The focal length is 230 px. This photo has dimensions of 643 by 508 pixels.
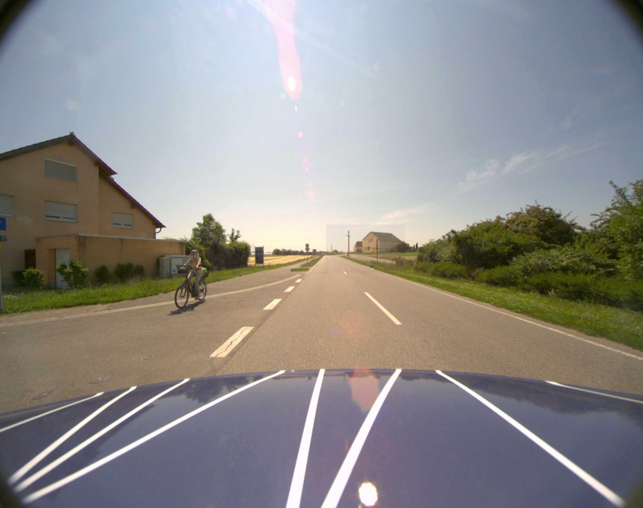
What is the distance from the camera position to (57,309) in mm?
7494

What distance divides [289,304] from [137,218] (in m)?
20.0

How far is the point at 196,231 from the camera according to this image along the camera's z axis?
885 inches

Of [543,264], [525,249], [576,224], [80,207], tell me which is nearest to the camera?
[543,264]

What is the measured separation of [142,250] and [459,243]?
18064mm

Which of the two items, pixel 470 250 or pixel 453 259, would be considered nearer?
pixel 470 250

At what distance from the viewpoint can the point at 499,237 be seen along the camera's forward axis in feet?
39.0

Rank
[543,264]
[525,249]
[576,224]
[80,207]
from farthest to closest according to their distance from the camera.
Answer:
1. [80,207]
2. [576,224]
3. [525,249]
4. [543,264]

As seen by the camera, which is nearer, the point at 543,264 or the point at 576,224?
the point at 543,264

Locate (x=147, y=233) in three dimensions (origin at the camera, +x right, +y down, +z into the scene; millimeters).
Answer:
(-15879, -2136, 20472)

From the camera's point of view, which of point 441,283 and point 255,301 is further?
point 441,283

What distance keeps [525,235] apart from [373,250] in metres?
18.9

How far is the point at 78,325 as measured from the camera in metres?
6.04

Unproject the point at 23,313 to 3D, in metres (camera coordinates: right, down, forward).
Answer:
(-9.50, 1.81, 7.16)

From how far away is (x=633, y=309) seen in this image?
5.09 meters

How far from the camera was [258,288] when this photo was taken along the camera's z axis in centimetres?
1146

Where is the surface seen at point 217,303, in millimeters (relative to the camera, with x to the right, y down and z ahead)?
(-3789, 1693, 8121)

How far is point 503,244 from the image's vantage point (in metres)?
11.1

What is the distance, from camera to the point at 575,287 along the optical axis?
6293mm

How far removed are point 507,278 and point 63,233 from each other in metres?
25.2

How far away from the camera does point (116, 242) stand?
39.4 ft

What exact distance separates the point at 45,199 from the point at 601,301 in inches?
1040

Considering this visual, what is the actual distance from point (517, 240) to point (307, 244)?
90.7ft
